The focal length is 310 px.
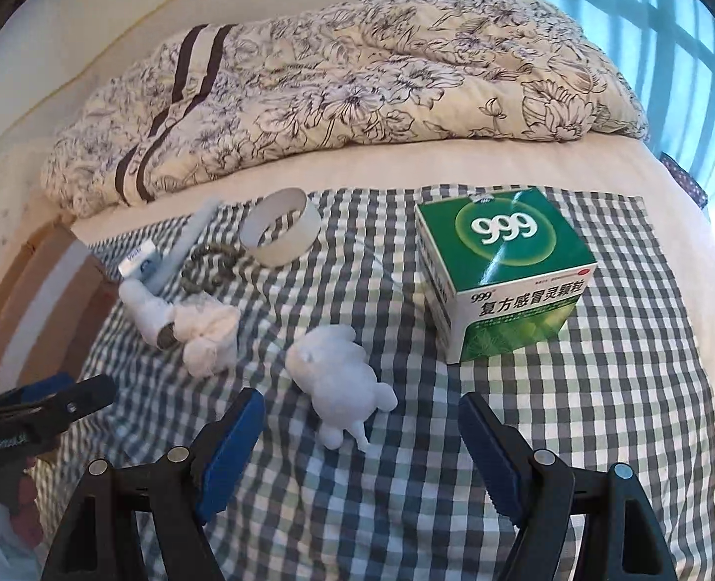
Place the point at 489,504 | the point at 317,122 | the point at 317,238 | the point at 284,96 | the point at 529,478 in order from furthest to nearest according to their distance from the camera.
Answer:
the point at 284,96 > the point at 317,122 > the point at 317,238 > the point at 489,504 > the point at 529,478

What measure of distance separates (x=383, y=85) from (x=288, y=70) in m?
0.326

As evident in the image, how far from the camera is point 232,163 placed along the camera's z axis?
17.46 inches

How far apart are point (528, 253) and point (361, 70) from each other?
471 mm

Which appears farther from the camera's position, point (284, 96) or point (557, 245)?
point (284, 96)

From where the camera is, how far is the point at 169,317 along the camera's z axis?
0.807ft

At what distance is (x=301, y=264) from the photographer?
283 mm

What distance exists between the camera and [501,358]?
18.9cm

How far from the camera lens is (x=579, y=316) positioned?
188mm

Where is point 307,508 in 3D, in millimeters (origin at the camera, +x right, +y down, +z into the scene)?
(-30, 128, 146)

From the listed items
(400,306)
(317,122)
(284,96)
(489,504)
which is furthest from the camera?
(284,96)

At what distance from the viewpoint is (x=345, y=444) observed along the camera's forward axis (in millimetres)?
176

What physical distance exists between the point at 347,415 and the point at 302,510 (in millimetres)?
70

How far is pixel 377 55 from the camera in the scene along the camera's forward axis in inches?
18.73

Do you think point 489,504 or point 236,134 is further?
point 236,134

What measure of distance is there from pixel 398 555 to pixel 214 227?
15.49 inches

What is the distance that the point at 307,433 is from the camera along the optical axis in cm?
17.7

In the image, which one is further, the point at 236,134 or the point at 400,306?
the point at 236,134

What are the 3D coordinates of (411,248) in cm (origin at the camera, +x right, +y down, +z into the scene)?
(4.7, -3.7, 26.1)

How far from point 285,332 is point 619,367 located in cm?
26.2

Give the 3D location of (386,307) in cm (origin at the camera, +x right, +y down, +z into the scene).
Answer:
(2.1, 1.2, 22.2)

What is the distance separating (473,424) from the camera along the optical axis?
3.64 inches

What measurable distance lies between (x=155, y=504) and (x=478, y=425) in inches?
3.86
